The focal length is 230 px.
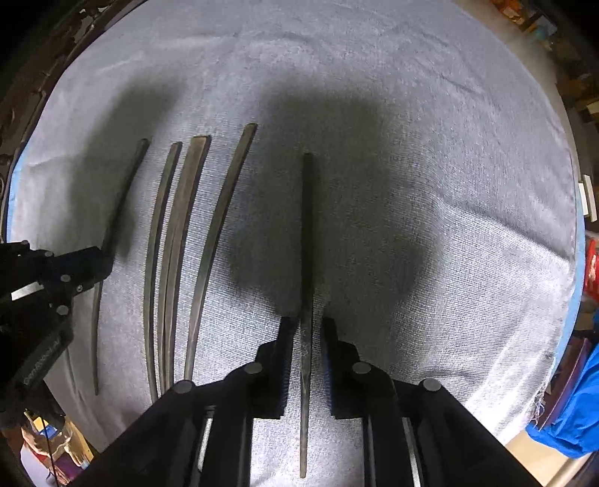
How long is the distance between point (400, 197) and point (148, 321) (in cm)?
18.1

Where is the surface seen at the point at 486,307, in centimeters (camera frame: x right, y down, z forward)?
(13.3, 3.2, 12.6)

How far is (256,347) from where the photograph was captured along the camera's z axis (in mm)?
130

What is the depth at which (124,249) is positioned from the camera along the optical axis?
0.12m

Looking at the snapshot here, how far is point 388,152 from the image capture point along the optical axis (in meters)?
0.12

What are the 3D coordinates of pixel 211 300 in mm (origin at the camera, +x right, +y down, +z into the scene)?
(-54, 22, 128)

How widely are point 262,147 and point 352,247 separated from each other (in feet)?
0.25

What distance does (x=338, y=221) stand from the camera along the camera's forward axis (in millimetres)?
123

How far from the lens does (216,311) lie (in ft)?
0.42

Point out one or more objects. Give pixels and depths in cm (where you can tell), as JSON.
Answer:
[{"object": "blue cloth", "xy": [569, 412]}, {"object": "grey towel", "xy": [449, 187], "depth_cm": 12.0}]

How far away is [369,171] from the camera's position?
0.393 feet

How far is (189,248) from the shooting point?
124 millimetres

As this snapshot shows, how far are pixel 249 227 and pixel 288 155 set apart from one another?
0.05 m

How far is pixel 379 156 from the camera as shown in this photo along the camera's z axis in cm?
11.9

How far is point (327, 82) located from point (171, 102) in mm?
112

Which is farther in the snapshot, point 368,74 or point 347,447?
point 347,447
